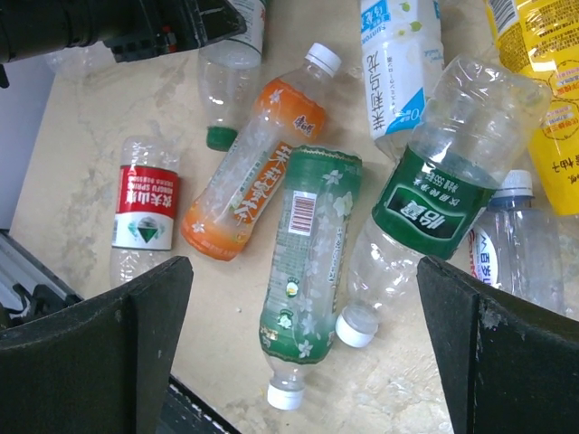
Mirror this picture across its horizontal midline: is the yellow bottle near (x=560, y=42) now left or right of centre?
right
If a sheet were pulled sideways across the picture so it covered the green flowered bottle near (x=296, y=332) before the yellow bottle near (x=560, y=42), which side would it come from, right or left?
left
